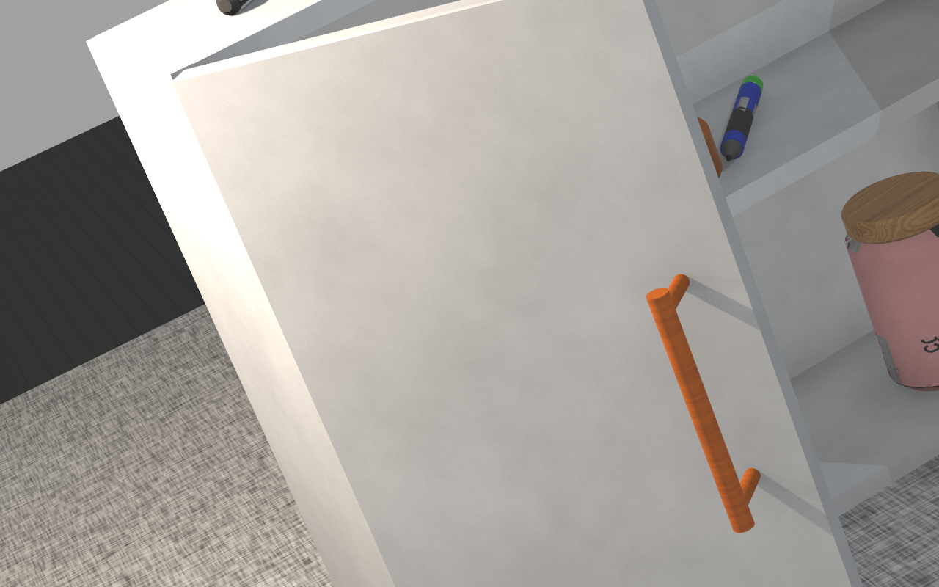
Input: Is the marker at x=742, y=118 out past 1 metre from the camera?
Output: yep
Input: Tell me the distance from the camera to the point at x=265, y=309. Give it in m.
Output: 1.20 metres
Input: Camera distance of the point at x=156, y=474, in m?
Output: 1.79 metres
